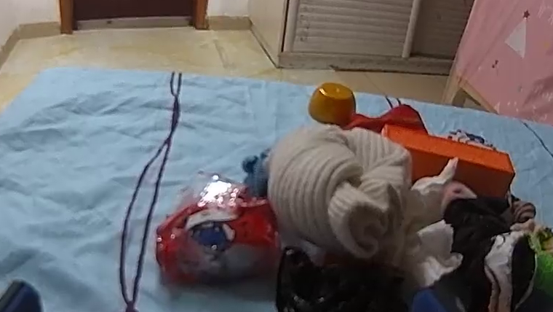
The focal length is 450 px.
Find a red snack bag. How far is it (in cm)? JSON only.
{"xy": [219, 232], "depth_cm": 21.6}
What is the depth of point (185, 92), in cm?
38.6
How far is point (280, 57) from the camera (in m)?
2.258
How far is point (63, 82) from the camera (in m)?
0.393
